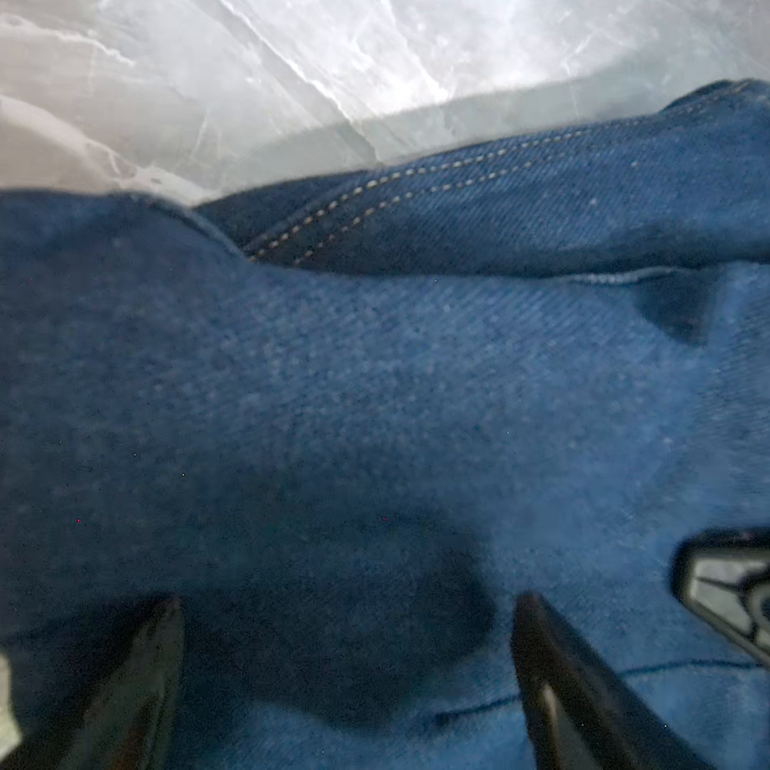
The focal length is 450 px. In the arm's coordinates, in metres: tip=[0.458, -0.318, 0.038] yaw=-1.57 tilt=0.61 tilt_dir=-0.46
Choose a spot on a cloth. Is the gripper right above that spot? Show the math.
Cloth: at (537, 354)
Where the gripper would land: (321, 580)
Offset right in the picture ≈ 0.034 m
Offset up in the picture ≈ 0.053 m
Picture right, in the arm's axes = (cos(yaw), sin(yaw)) = (cos(-1.57), sin(-1.57)) = (0.001, -1.000)
Picture up, in the arm's axes = (-sin(yaw), cos(yaw)) = (1.000, 0.001)
Move = offset right × picture right + offset up × picture up = 0.034 × (0.001, -1.000) + 0.053 × (1.000, 0.001) = (0.053, -0.034) m
New position = tip + move = (0.458, -0.318) + (0.053, -0.034) = (0.511, -0.352) m
Distance to move = √(0.053² + (-0.034)²) = 0.063 m
Lined up (within 0.02 m)? 0.063 ≥ 0.02, so no
